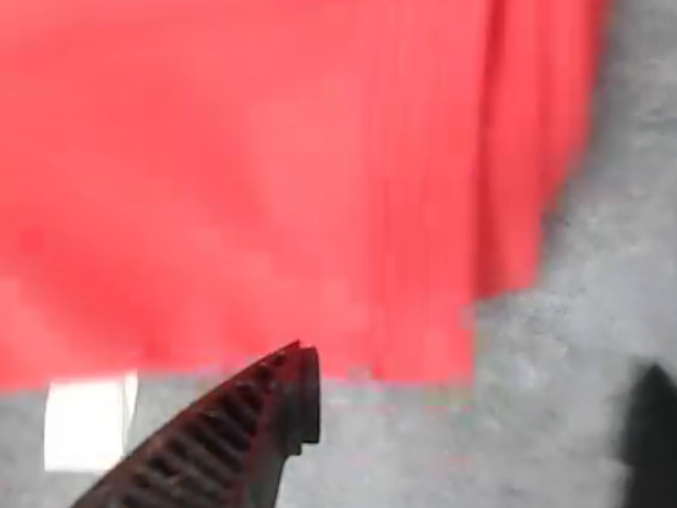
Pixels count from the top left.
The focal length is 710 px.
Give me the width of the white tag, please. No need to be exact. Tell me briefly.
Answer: Just about 2 cm.
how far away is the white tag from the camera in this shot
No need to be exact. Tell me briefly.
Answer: Maybe 18 cm.
